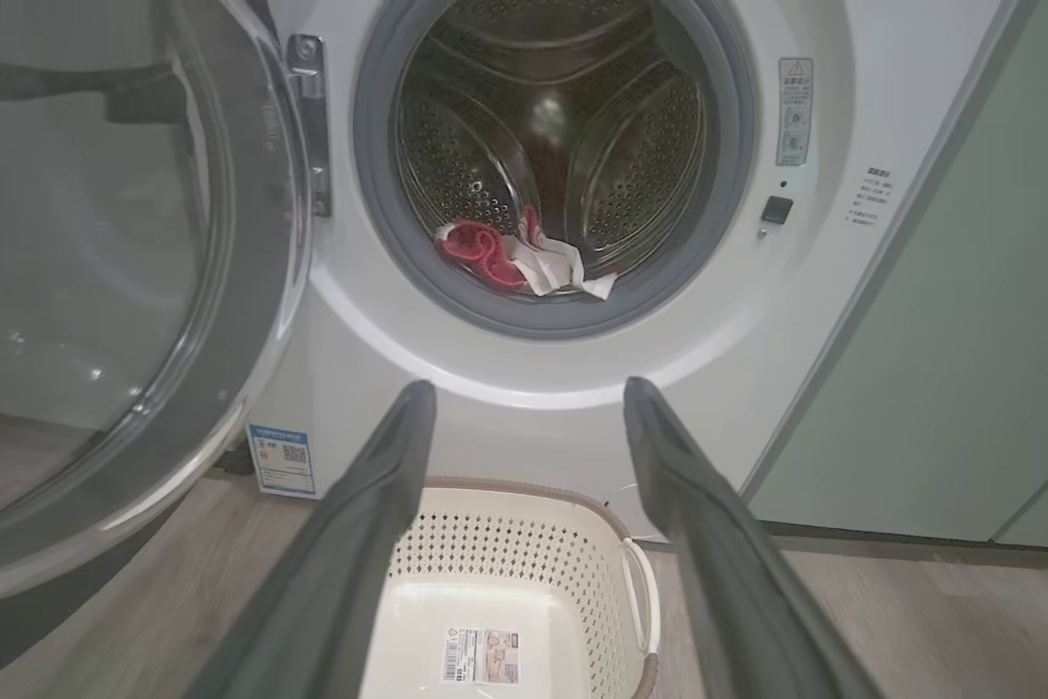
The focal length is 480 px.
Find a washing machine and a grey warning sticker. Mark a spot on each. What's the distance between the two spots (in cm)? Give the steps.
Washing machine: at (715, 131), depth ≈ 40.6 cm
Grey warning sticker: at (792, 65), depth ≈ 37.1 cm
Gap in the image plane ≈ 6.4 cm
Depth gap = 40.6 − 37.1 = 3.5 cm
Total distance = √(gap in the image plane² + depth gap²) = √(6.4² + 3.5²) = 7.3 cm
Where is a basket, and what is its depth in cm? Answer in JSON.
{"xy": [520, 608], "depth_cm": 58.9}
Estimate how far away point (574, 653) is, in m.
0.545
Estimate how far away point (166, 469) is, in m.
0.250
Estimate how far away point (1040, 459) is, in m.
0.611
